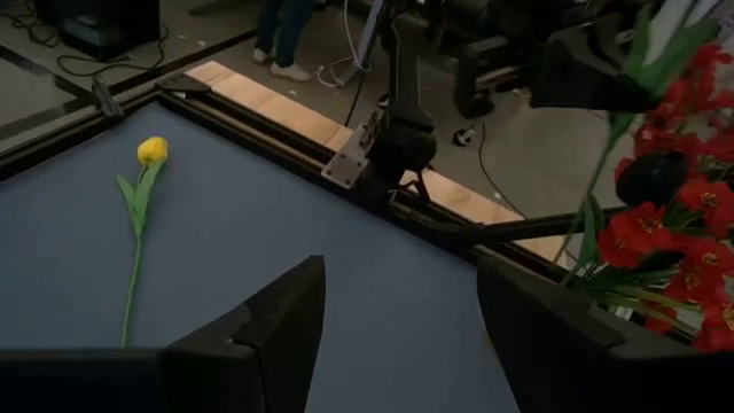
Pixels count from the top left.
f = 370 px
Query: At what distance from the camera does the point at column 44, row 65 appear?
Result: 1796 mm
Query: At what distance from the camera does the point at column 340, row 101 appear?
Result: 2486 mm
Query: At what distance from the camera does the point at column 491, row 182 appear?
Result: 2392 mm
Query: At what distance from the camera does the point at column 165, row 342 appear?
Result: 350 mm
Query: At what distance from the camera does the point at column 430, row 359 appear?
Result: 432 mm
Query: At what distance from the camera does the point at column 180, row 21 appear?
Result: 2564 mm
